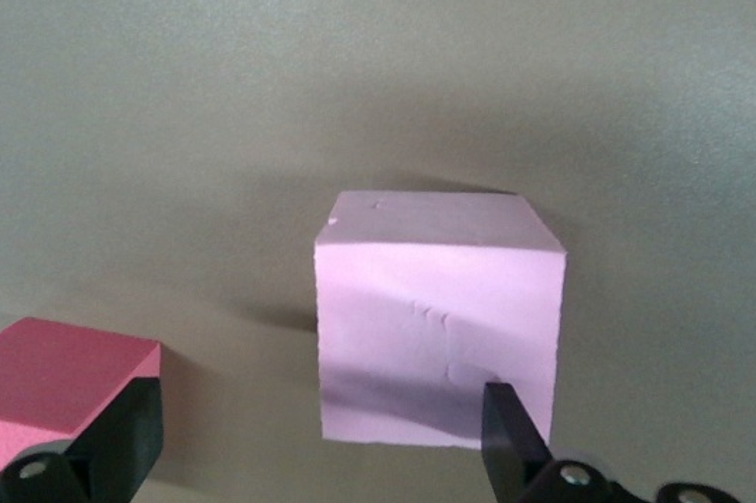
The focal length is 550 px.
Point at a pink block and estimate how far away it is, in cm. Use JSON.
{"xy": [442, 282], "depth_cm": 14.0}
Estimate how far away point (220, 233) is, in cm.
20.8
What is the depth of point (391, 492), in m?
0.23
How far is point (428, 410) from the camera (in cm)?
14.9
